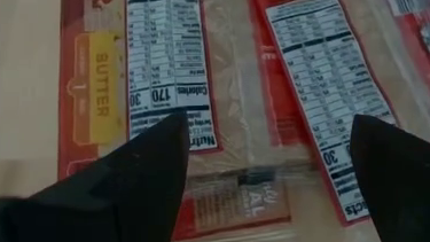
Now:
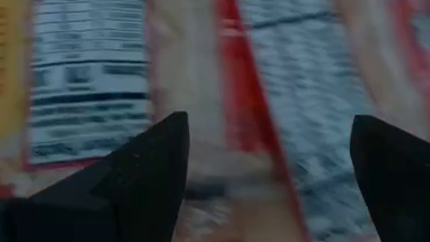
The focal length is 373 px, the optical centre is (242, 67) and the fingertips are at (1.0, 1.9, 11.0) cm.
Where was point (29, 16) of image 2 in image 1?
[123, 57]
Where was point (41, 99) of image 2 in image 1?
[137, 114]
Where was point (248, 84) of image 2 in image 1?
[286, 94]
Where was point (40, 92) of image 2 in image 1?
[136, 109]
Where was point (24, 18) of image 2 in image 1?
[119, 60]
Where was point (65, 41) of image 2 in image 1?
[150, 73]
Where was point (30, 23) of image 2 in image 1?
[124, 62]
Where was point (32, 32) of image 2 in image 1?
[127, 68]
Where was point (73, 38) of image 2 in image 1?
[155, 70]
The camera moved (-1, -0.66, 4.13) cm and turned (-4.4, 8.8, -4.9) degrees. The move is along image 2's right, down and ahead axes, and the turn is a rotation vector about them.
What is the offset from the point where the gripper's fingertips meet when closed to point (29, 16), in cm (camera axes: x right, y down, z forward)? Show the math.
In image 1: (123, 57)
Lens distortion: small
Without the rotation = (123, 57) rotated by (4.4, -8.8, 4.9) degrees = (58, 13)
Shift in x = 58 - 29 = 29 px
Pixels from centre = 58 - 242 = -184 px
Depth = (focal length × move right - pixels from centre × move ahead) / shift = (373 × (-1) - (-184) × 4.13) / 29 = (-373 - (-759.92)) / 29 = 386.92 / 29 = 13.3 cm
Right of the camera = (x - centre x) × depth / focal length = (29 - 242) × 13.3 / 373 = -7.6 cm
Down from the camera = (y - centre y) × depth / focal length = (16 - 67) × 13.3 / 373 = -1.8 cm
From the fingertips = (right, down, depth) - fingertips = (-7.6, -1.8, 13.3) - (1.0, 1.9, 11.0) = (-8.6, -3.7, 2.3) cm
Between the fingers? no
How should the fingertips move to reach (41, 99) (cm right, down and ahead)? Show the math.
In image 1: (137, 114)
Lens distortion: small
Without the rotation = (137, 114) rotated by (4.4, -8.8, 4.9) degrees = (70, 75)
Shift in x = 70 - 41 = 29 px
Pixels from centre = 70 - 242 = -172 px
Depth = (focal length × move right - pixels from centre × move ahead) / shift = (373 × (-1) - (-172) × 4.13) / 29 = (-373 - (-710.36)) / 29 = 337.36 / 29 = 11.6 cm
Right of the camera = (x - centre x) × depth / focal length = (41 - 242) × 11.6 / 373 = -6.3 cm
Down from the camera = (y - centre y) × depth / focal length = (99 - 67) × 11.6 / 373 = 1.0 cm
From the fingertips = (right, down, depth) - fingertips = (-6.3, 1.0, 11.6) - (1.0, 1.9, 11.0) = (-7.3, -0.9, 0.6) cm
Between the fingers? no
